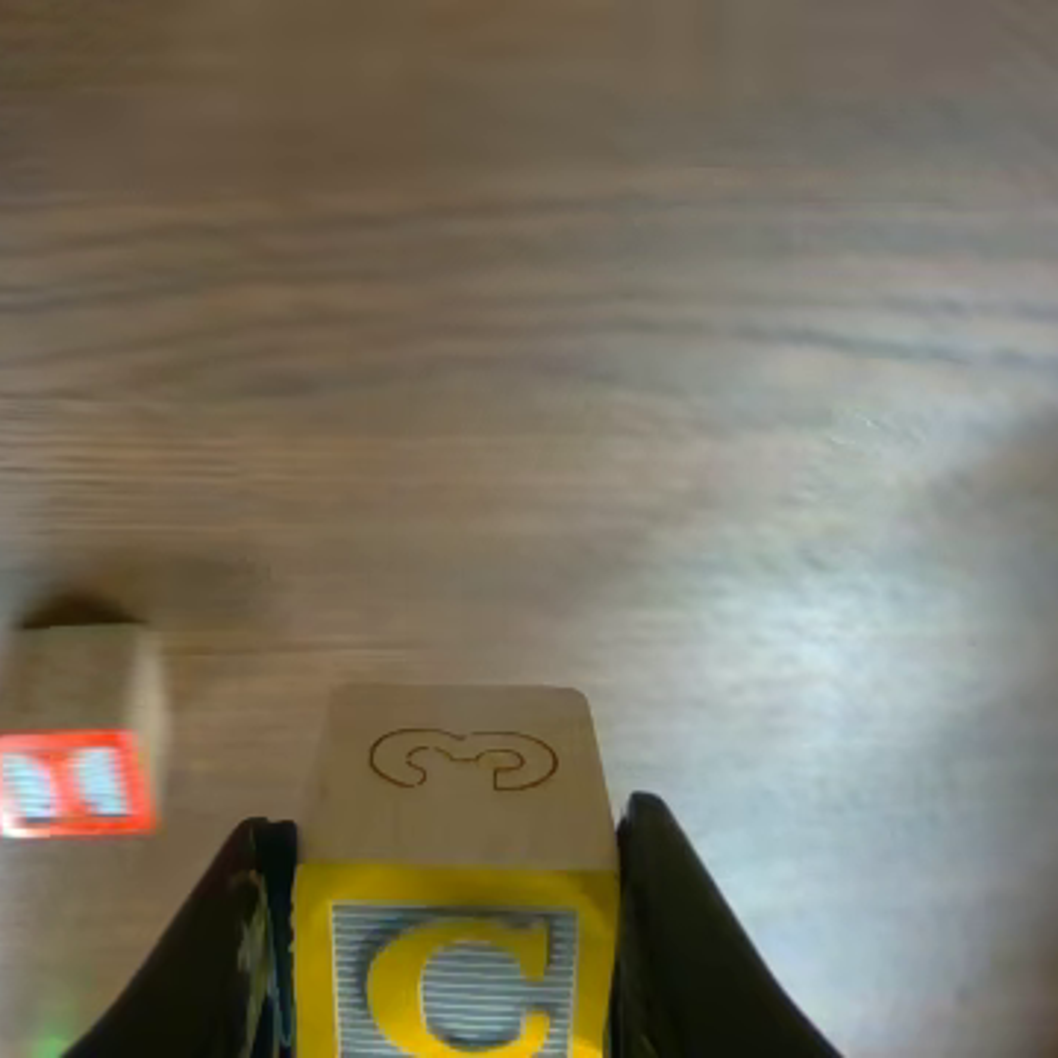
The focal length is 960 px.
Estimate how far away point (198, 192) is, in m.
0.152
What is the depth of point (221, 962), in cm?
7.1
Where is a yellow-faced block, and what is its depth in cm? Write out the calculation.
Position in the image: (456, 877)
Edges: (298, 872), (615, 872)
Apparent size = 615 − 298 = 317 px
Physical size ≈ 2.8 cm
Distance = focal length × physical size / apparent size = 960 × 2.8 / 317 = 8.5 cm
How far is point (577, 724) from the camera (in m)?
0.103
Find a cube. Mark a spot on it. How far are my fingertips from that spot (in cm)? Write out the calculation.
Where the fingertips would meet: pixel (417, 868), depth ≈ 9.5 cm
Cube: pixel (63, 745), depth ≈ 17.9 cm
Forward = object depth − fingertip depth = 17.9 − 9.5 = 8.4 cm
Right of the fingertips ≈ -6.8 cm
Down from the fingertips ≈ 0.7 cm
Straight-line distance = √(forward² + right² + down²) = √(8.4² + (-6.8)² + 0.7²) = 10.8 cm
